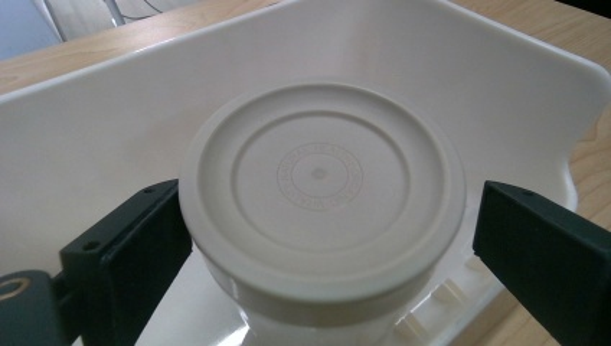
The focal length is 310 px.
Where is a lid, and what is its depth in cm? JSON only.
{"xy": [323, 180], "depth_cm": 8.8}
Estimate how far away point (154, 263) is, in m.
0.071
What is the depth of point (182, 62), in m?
0.134
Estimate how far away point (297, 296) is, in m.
0.065
